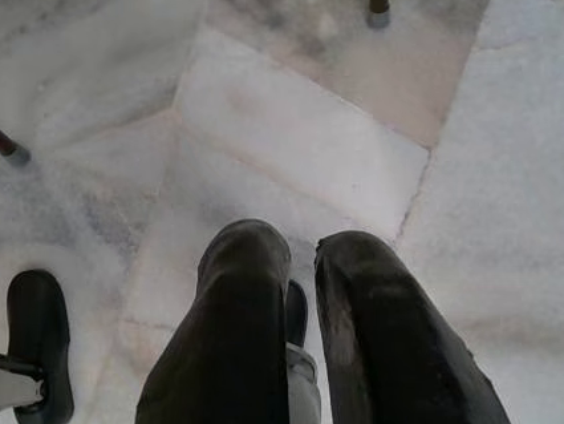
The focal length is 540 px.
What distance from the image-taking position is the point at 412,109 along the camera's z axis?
2.091ft

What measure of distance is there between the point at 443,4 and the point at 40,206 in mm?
545

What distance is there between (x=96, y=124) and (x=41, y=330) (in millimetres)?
254

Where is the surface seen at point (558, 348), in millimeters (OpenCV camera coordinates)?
(319, 158, 626)

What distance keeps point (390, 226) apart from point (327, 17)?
0.850 ft

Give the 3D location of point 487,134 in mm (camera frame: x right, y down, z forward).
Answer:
(240, -90, 635)

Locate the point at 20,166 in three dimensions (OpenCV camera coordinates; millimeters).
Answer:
(-327, -56, 658)

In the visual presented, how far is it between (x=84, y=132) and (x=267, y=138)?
226mm

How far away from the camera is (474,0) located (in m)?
0.640

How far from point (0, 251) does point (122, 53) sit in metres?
0.289

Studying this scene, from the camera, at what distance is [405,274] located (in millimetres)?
79

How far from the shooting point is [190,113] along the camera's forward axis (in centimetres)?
64.8

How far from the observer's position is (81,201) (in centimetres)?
65.2

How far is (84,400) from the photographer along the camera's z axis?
64.5cm

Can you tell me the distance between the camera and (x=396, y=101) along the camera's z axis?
638 millimetres

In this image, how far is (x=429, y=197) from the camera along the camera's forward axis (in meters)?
0.634

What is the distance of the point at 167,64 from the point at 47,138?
176 mm

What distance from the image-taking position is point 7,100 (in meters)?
0.660
